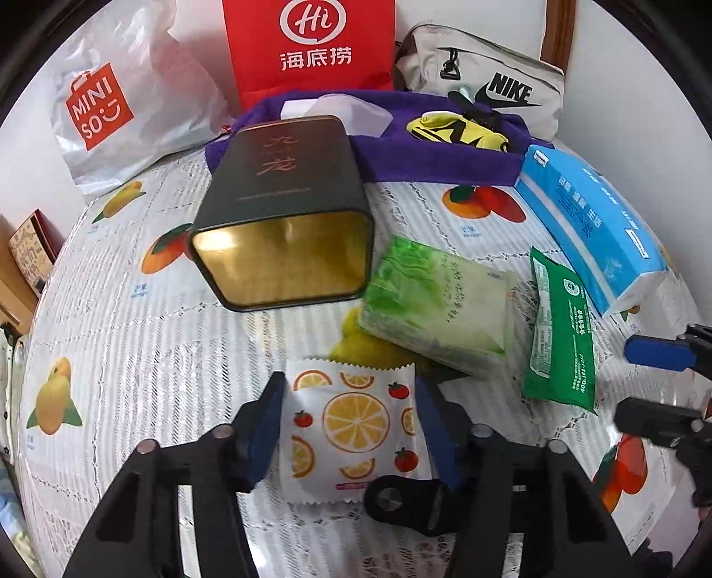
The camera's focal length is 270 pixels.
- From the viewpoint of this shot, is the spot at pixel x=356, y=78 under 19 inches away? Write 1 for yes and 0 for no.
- 1
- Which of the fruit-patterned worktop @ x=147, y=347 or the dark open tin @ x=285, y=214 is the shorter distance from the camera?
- The dark open tin is the nearer one.
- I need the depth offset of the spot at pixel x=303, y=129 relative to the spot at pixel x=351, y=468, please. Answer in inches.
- The spot at pixel x=303, y=129 is 1.9 inches farther back.
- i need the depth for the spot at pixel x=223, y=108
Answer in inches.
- Roughly 11.1 inches.
